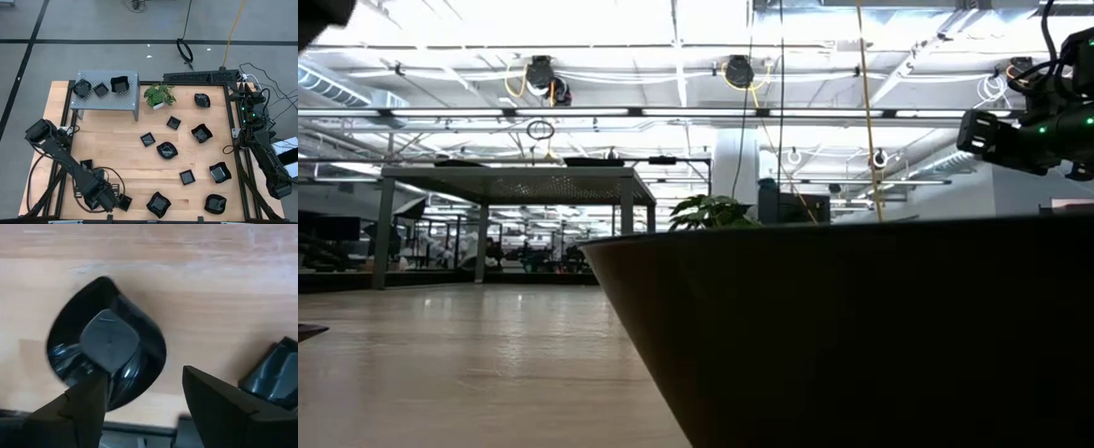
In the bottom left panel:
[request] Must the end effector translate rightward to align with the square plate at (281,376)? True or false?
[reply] True.
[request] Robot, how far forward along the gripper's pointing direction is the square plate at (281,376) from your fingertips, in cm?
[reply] 3.8
